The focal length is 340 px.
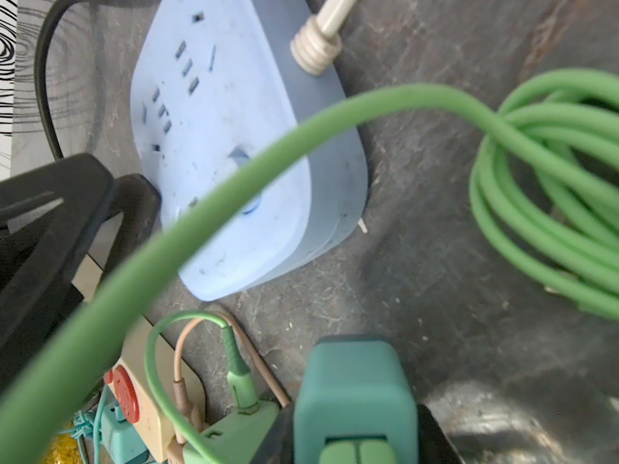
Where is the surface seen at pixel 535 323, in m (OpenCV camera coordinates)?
(0.058, 0.022, 0.081)

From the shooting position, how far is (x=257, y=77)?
0.097 metres

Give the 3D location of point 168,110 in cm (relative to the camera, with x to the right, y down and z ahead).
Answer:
(-5.1, -4.2, 13.4)

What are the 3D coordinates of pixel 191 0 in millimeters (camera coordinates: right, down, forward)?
(-36, -68, 112)

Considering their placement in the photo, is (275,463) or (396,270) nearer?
(275,463)

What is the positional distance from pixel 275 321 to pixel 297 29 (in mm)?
114

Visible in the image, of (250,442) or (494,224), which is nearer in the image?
(494,224)

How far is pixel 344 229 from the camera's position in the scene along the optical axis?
0.358 feet

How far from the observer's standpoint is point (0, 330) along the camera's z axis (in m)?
0.112

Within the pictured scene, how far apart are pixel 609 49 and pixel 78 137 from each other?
1.232 feet

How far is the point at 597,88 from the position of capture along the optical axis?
5.6 cm

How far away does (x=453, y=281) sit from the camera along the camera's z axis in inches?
3.77

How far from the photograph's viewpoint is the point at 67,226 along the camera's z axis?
0.403 feet

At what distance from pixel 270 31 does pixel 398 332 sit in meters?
0.094

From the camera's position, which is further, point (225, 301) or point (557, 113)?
point (225, 301)

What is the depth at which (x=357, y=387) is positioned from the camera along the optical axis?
7.3 centimetres

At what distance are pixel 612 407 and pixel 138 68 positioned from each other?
0.614 ft

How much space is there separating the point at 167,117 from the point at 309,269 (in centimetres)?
7.6

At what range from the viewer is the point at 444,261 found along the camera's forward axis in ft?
0.318

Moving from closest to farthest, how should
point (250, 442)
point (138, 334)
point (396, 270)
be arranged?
point (396, 270) → point (250, 442) → point (138, 334)

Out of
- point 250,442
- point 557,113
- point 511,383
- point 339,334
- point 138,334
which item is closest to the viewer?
point 557,113

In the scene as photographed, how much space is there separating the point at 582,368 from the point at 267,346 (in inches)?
5.19

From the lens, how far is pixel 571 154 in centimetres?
6.3
